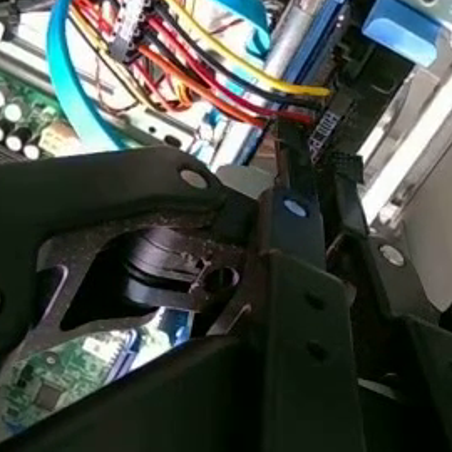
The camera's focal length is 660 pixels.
Tell me how long the blue end cap at (394,25) is, end to end. [centimetres] Tell me briefly.
Answer:
At its longest, the blue end cap at (394,25) measures roughly 1.7cm.
